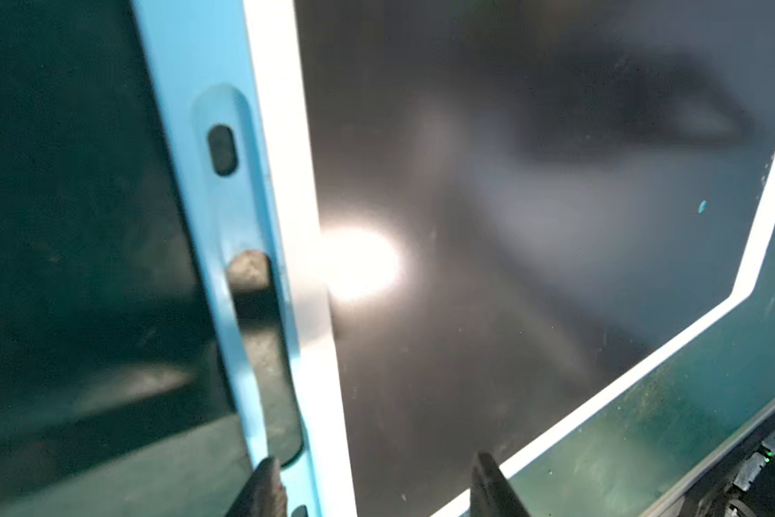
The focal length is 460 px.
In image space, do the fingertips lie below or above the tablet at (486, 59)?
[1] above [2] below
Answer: [2]
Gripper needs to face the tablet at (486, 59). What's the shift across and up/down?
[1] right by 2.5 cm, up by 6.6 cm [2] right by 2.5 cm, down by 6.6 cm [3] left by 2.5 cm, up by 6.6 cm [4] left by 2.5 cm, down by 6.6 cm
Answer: [1]
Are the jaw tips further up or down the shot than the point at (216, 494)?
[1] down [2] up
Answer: [2]
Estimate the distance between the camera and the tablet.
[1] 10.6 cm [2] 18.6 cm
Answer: [1]
